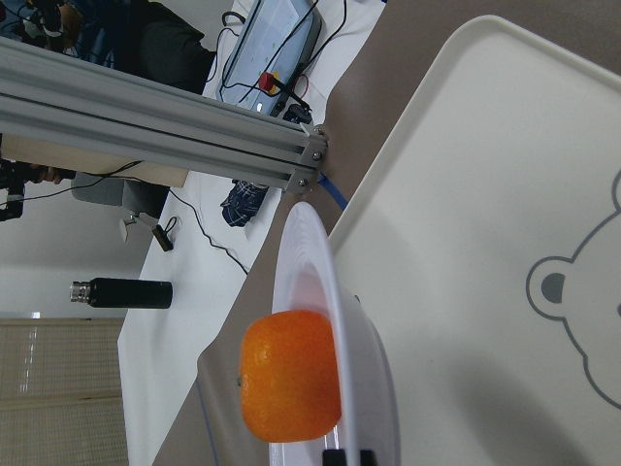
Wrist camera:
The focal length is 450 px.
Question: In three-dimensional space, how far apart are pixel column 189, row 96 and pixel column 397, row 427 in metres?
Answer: 0.329 metres

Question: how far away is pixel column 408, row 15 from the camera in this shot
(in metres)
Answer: 0.380 metres

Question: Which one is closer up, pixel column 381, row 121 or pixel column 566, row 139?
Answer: pixel column 566, row 139

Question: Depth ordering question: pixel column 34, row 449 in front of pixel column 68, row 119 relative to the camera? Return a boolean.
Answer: false

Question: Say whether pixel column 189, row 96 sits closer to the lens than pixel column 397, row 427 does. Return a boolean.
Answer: false

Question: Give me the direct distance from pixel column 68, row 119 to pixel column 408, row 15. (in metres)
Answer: 0.289 metres

